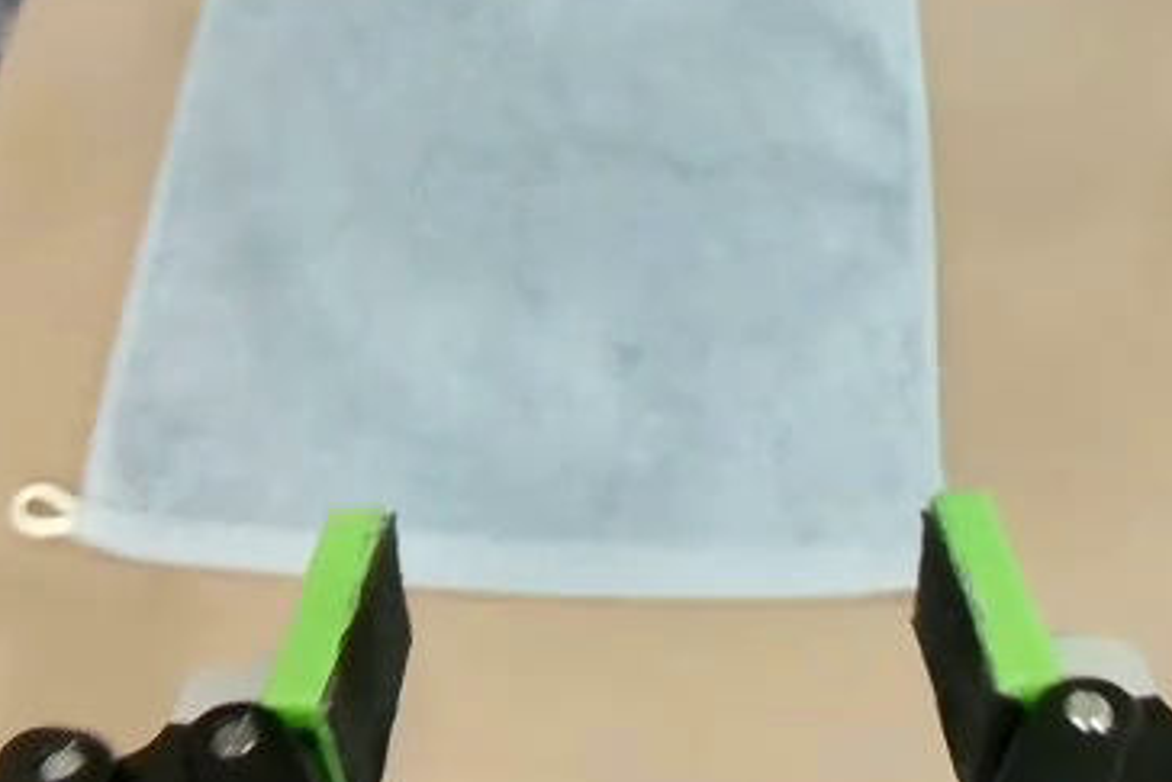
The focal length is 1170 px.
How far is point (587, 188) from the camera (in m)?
0.486
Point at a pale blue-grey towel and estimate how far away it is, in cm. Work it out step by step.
Position in the image: (532, 217)
Edge pixels: (151, 205), (933, 240)
Size in the image = √((933 − 151)² + (240 − 205)²) = 783 px
Physical size ≈ 33.7 cm
Depth = focal length × physical size ÷ size in the image = 1170 × 33.7 ÷ 783 = 50.4 cm
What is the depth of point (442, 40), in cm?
51.6
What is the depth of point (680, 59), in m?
0.512
